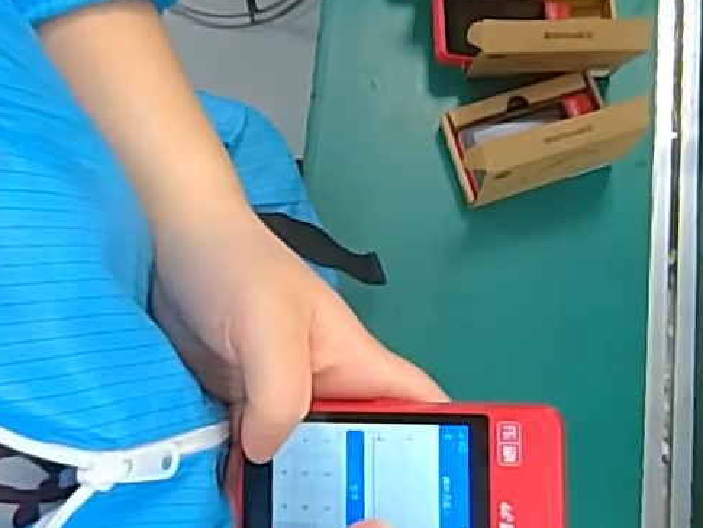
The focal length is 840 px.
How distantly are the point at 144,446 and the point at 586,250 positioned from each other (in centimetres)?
51.7

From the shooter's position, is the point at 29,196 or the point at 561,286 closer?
the point at 29,196

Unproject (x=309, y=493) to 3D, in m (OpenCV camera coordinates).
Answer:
(-0.015, 0.084, 0.311)

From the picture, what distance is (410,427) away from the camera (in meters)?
0.302

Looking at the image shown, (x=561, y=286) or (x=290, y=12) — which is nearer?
(x=561, y=286)

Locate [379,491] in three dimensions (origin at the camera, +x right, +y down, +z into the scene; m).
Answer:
(0.010, 0.082, 0.306)

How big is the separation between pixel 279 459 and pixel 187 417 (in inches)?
1.94

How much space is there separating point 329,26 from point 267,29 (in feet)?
2.615

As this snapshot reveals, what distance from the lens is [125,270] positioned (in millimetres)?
295

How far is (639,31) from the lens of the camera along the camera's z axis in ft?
2.026

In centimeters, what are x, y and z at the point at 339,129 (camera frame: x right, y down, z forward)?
(-0.9, -11.5, 72.3)

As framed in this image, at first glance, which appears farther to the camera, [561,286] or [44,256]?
[561,286]

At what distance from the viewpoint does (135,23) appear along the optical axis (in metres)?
0.367

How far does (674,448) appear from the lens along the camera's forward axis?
0.688 m

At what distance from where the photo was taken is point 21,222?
10.82 inches

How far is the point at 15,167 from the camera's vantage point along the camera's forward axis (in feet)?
0.907

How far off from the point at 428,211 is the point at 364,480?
0.418 m

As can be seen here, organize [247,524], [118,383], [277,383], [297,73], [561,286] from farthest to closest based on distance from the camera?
[297,73], [561,286], [247,524], [277,383], [118,383]

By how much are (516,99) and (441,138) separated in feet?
0.237

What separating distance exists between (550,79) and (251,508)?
49.0cm

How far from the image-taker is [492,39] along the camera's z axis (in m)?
0.617

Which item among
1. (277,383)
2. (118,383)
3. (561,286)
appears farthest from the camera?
(561,286)

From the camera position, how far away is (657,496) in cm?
68.4
